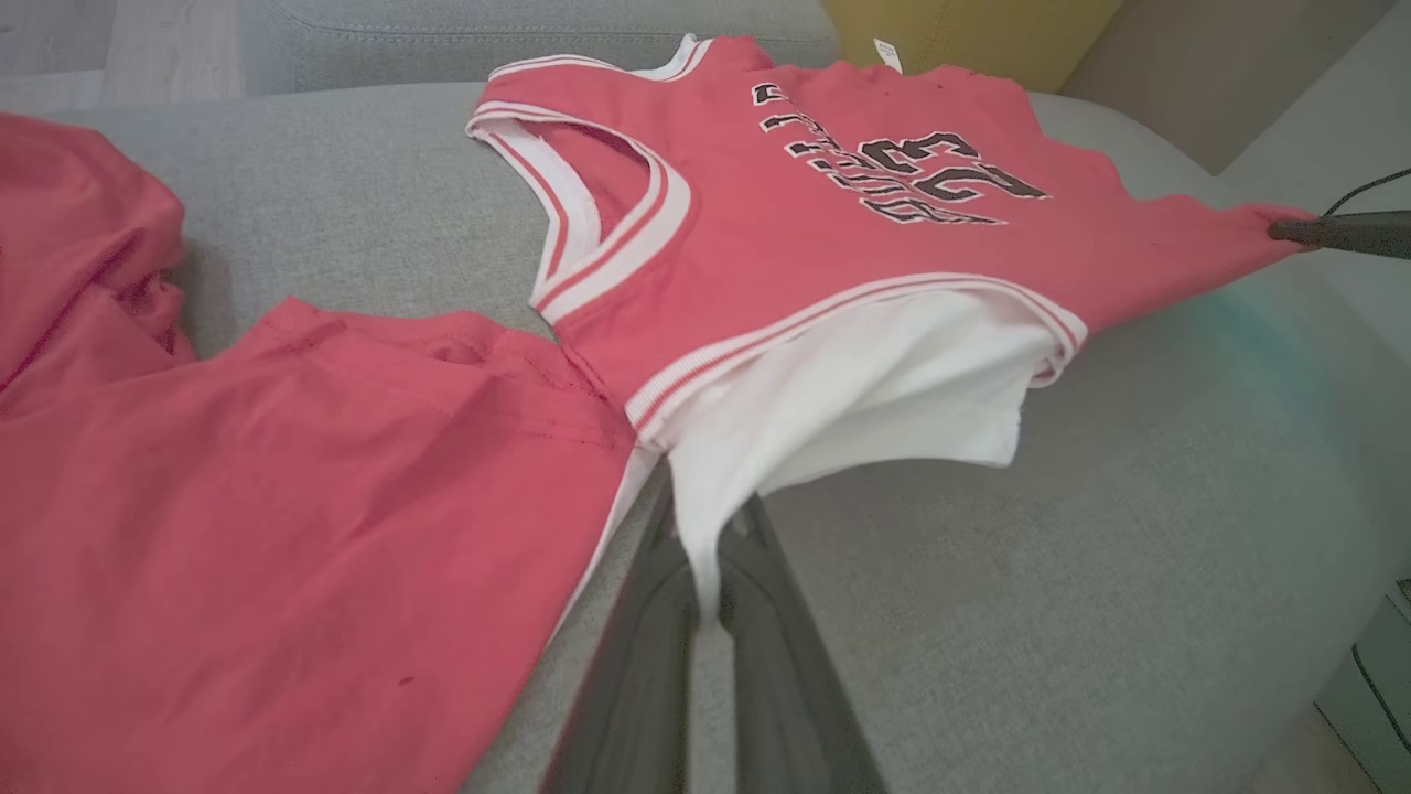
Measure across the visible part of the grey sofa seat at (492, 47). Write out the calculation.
Real size ≈ 54.7 cm
Edges: (241, 47), (837, 47)
Size in pixels = 837 - 241 = 596 px
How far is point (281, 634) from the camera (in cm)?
12.7
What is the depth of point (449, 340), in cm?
18.4
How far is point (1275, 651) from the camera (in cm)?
23.9
